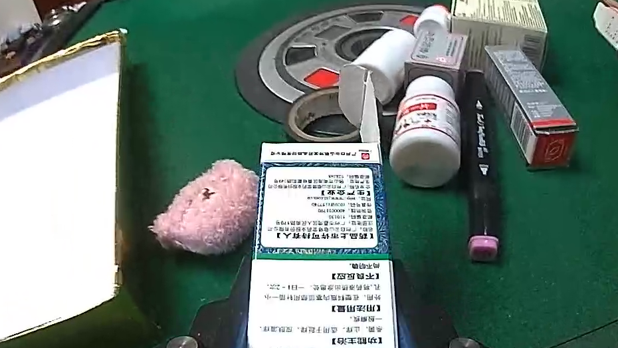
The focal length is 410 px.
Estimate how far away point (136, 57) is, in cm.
38.8
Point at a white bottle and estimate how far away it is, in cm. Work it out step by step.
Location: (426, 144)
Edges: (394, 131), (460, 131)
Size in the image = 460 − 394 = 66 px
True size ≈ 3.2 cm
Distance from the camera = focal length × true size / size in the image = 410 × 3.2 / 66 = 19.9 cm
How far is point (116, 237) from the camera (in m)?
0.154
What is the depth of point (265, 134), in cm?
25.5
